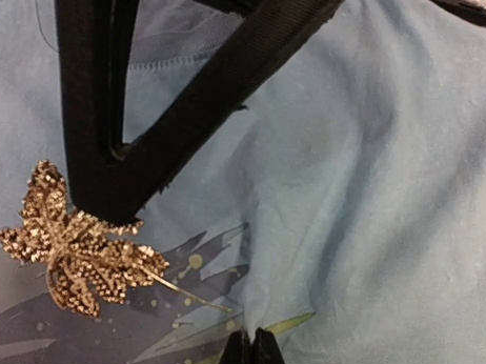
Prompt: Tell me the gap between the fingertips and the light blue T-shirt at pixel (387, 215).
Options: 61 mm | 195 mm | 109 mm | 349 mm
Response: 61 mm

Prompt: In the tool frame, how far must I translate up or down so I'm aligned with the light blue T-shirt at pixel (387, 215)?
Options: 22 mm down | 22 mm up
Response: 22 mm up

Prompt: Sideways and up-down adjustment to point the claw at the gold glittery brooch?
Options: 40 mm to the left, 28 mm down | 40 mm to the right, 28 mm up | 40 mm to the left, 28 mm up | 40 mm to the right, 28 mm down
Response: 40 mm to the left, 28 mm up

